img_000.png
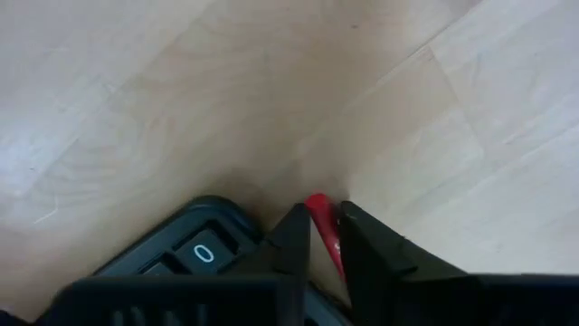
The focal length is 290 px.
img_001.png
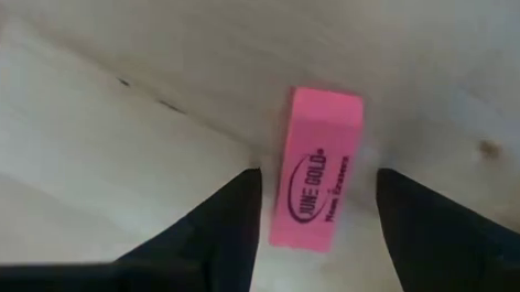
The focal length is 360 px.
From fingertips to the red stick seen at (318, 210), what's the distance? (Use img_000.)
1.6 cm.
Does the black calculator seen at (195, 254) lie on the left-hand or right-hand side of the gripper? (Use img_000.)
Left.
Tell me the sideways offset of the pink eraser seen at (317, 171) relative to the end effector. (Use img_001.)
0.3 cm to the left.
